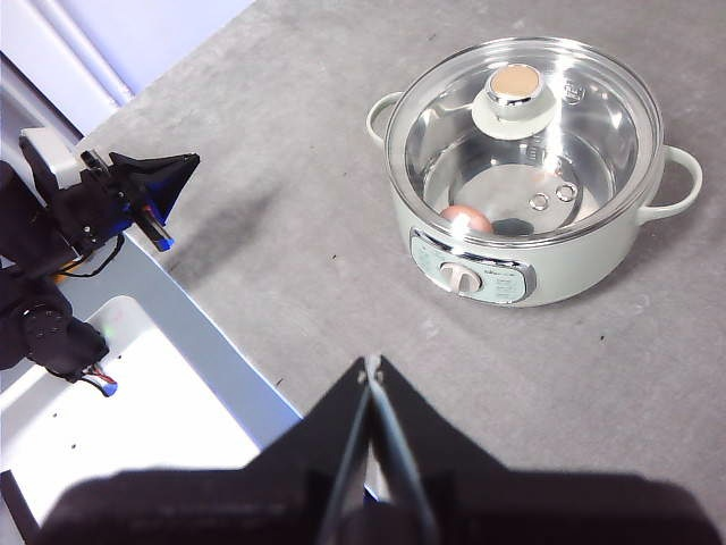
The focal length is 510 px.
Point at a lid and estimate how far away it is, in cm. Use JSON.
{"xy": [579, 126], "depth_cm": 51.5}
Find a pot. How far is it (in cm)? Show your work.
Location: (567, 278)
Endpoints: (405, 243), (649, 91)
Span in pixels = √((649 - 405)² + (243 - 91)²) = 287 px
Real span ≈ 24.9 cm
Depth = focal length × real span / span in pixels = 510 × 24.9 / 287 = 44.2 cm
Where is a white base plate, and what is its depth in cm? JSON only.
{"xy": [137, 421], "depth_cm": 55.3}
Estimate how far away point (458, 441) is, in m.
0.089
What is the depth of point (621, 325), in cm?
49.7
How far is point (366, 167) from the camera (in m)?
0.660
